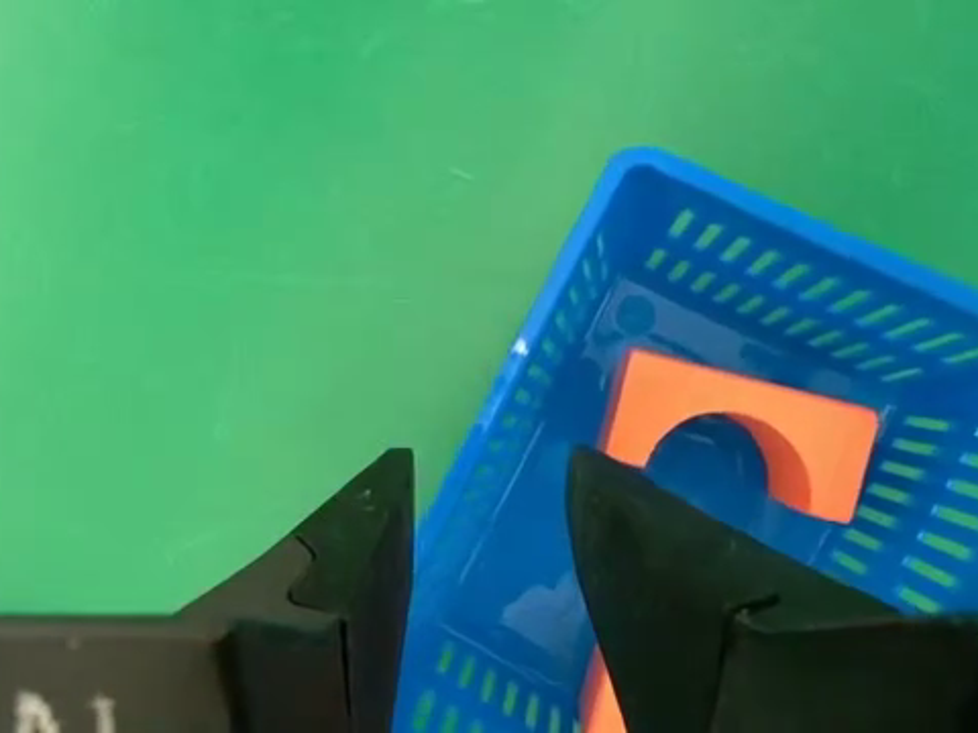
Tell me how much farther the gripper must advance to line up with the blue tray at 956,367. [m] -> Roughly 0.046 metres.
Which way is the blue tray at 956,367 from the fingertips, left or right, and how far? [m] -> Right 0.111 metres.
